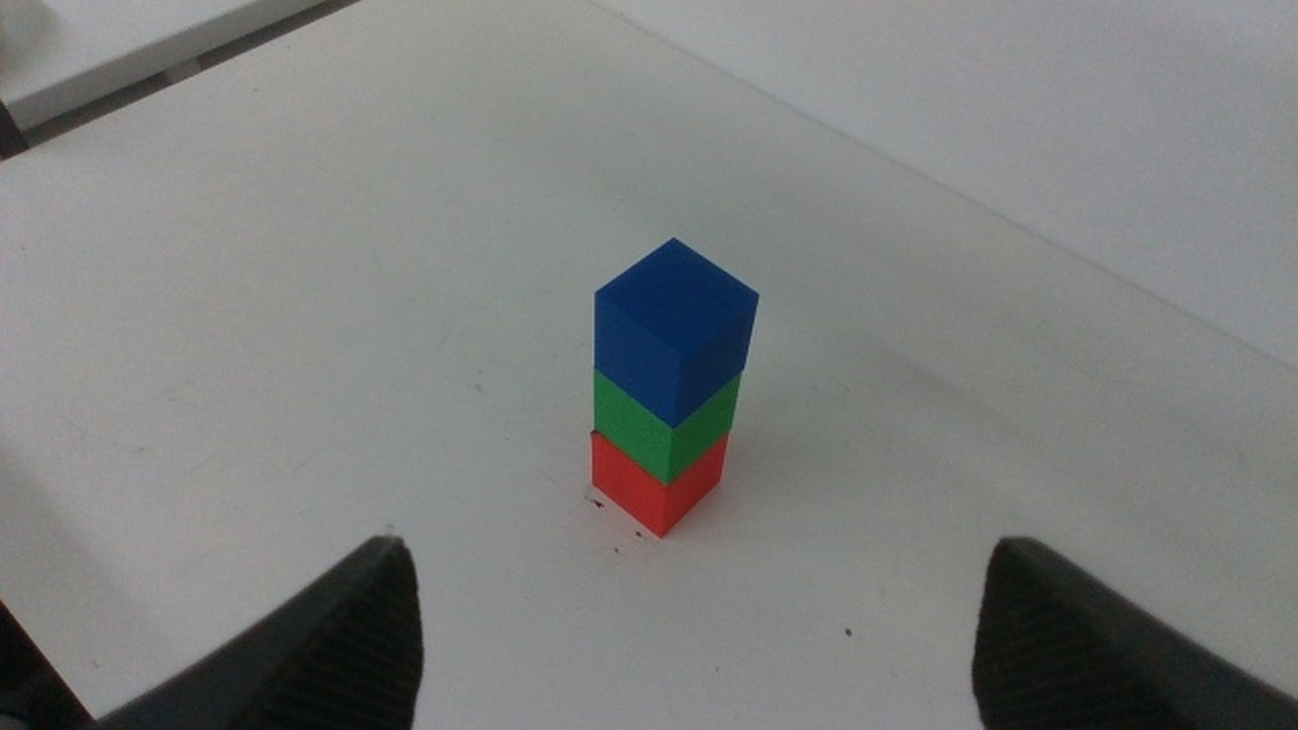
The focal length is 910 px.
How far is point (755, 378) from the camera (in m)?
0.564
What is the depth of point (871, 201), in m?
0.680
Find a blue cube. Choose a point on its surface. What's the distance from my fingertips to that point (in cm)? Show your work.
Where the fingertips would meet: pixel (692, 617), depth ≈ 11.9 cm
Blue cube: pixel (674, 307), depth ≈ 37.9 cm
Ahead = object depth - fingertip depth = 37.9 - 11.9 = 26.0 cm
Right of the fingertips ≈ 0.9 cm
Down from the fingertips ≈ -5.8 cm
Distance = √(ahead² + right² + down²) = √(26.0² + 0.9² + (-5.8)²) = 26.7 cm
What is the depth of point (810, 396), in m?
0.558
